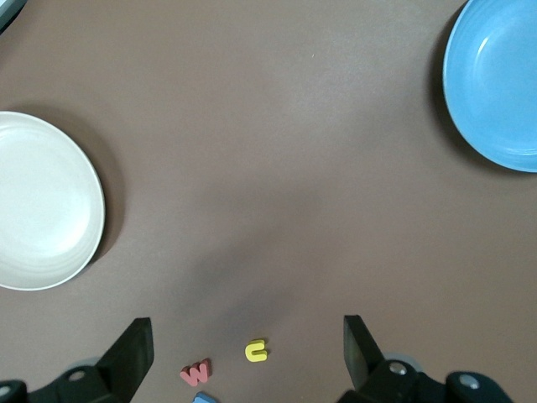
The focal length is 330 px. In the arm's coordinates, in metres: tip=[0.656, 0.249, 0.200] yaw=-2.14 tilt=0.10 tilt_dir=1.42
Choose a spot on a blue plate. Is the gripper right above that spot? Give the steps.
Blue plate: at (491, 52)
Where the gripper would land: (275, 227)
Offset right in the image ~ 0.214 m
Offset up in the image ~ 0.177 m
Image right, in the arm's axes = (cos(yaw), sin(yaw)) = (cos(-2.14), sin(-2.14)) = (-0.539, -0.842)
Image up, in the arm's axes = (-sin(yaw), cos(yaw)) = (0.842, -0.539)
Move = offset right * image right + offset up * image up = 0.214 * (-0.539, -0.842) + 0.177 * (0.842, -0.539) = (0.034, -0.276) m
Goal = tip + move = (0.656, 0.249) + (0.034, -0.276) = (0.690, -0.027) m
Length of the move = sqrt(0.034**2 + (-0.276)**2) = 0.278 m
Lined up (within 0.02 m)? 0.278 >= 0.02, so no
